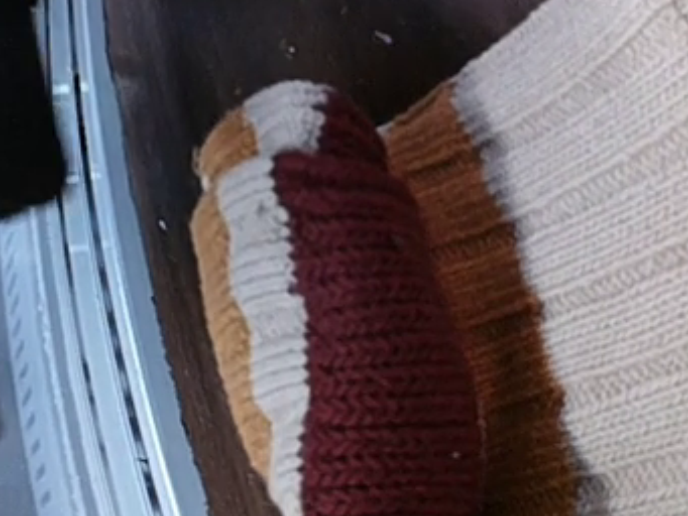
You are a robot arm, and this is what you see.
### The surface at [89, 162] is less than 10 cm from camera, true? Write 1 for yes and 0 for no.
0

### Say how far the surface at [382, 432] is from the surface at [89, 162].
183 mm.

